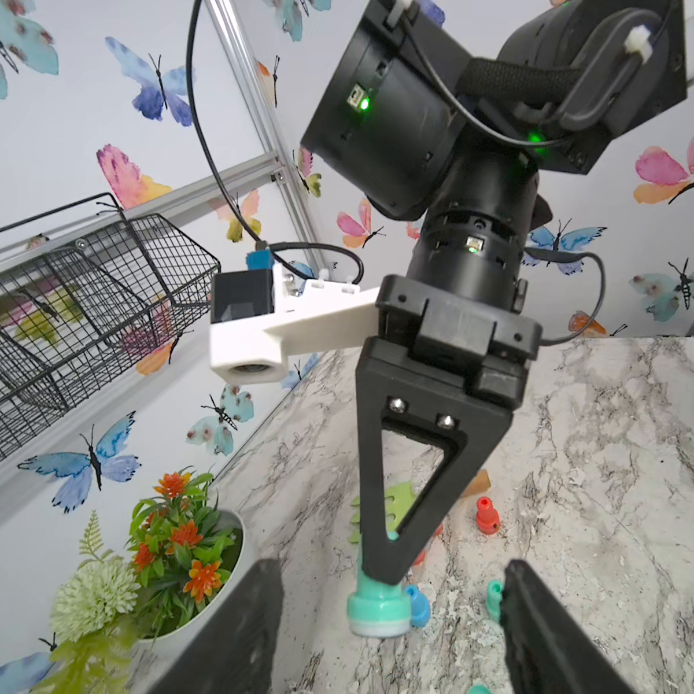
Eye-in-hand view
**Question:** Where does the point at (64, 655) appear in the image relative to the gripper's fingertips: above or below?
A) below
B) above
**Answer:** A) below

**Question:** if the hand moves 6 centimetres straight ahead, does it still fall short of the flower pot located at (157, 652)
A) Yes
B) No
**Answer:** A) Yes

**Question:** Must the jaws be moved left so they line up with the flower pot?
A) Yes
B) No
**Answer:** A) Yes

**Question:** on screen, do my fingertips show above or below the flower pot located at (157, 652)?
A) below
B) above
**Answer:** B) above

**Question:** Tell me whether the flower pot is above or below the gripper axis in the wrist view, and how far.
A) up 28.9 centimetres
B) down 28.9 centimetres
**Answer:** B) down 28.9 centimetres

